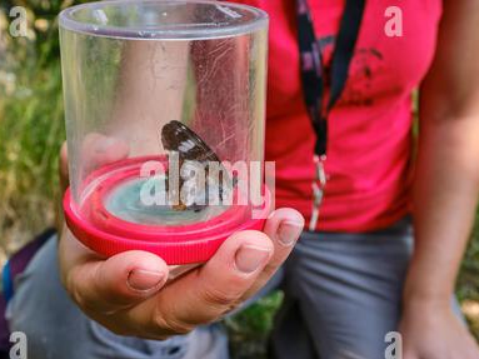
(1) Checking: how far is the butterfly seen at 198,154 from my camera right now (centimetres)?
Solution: Maybe 48 centimetres.
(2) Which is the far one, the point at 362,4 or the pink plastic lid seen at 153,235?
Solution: That's the point at 362,4.
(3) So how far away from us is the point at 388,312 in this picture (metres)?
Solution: I'd say 0.64 metres.
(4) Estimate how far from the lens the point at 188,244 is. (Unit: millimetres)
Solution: Its depth is about 445 millimetres.
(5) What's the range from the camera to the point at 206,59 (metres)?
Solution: That's 0.49 metres.
